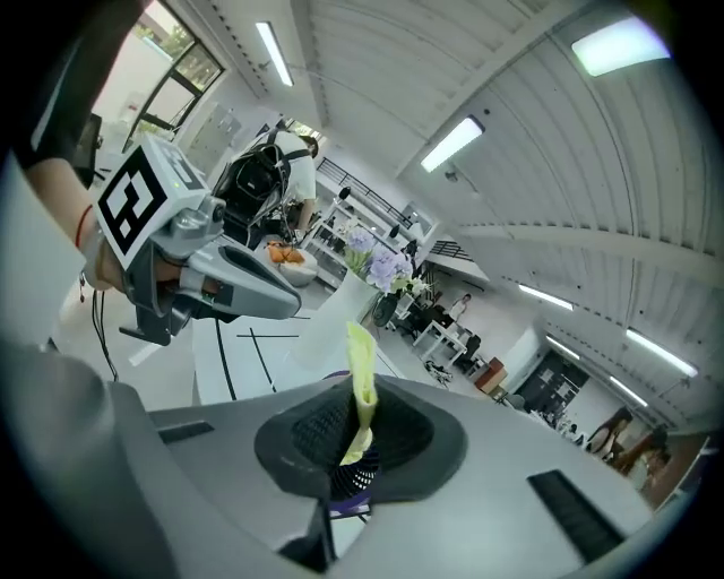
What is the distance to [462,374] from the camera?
4.057 metres

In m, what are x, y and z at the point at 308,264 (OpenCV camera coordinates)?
(-0.981, -0.456, 2.810)

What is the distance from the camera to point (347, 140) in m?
2.905

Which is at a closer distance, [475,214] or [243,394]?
[243,394]

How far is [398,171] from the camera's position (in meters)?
2.862

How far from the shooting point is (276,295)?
14.1cm

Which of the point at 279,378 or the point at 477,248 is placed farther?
the point at 477,248

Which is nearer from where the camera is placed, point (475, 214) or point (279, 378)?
point (279, 378)

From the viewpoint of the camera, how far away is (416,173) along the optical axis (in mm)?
2834

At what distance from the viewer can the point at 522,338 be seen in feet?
11.789

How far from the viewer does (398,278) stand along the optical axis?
350 millimetres

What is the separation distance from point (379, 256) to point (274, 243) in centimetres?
269.0

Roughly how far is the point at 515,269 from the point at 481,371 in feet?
9.617

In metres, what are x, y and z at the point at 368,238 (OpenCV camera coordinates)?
(0.004, -0.091, 0.286)

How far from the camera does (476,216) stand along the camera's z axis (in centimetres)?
275.2

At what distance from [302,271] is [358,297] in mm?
2417

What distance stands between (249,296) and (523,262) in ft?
13.652

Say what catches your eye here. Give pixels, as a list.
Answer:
- cloth (363,365)
